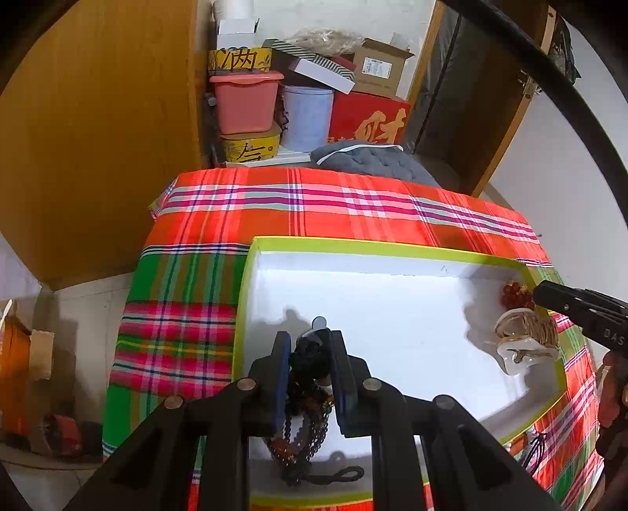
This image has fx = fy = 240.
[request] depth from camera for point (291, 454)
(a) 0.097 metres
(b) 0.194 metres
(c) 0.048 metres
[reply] (a) 0.097 metres
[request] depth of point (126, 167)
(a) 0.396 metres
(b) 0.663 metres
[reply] (a) 0.396 metres
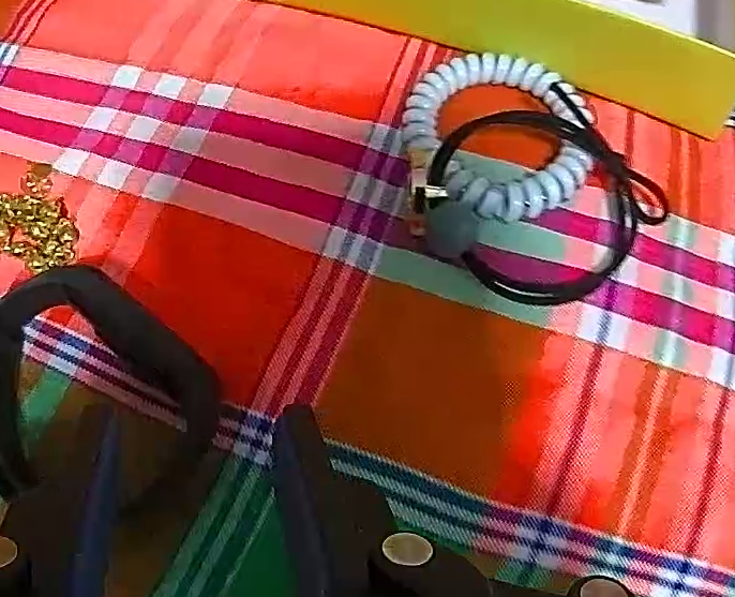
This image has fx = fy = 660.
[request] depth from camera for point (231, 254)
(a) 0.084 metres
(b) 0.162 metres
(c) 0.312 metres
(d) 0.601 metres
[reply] (b) 0.162 metres
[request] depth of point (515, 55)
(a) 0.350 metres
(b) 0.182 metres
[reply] (b) 0.182 metres
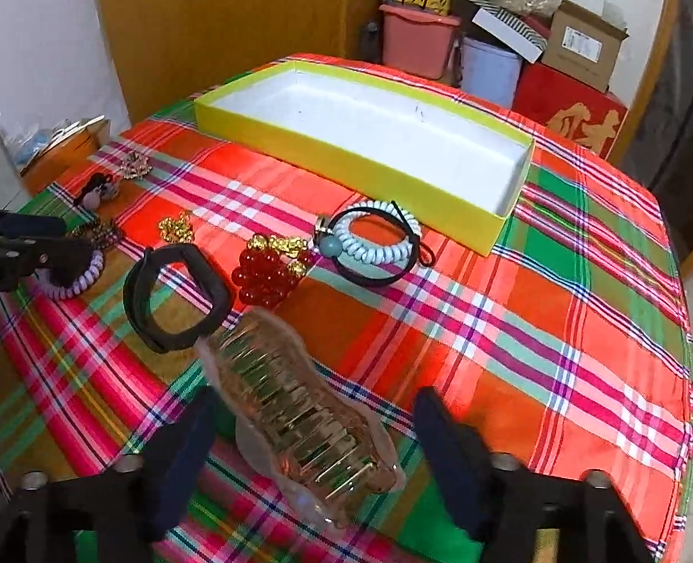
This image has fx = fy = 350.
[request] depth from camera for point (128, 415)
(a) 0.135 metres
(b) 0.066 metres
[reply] (a) 0.135 metres
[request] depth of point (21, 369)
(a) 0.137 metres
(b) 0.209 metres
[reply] (a) 0.137 metres
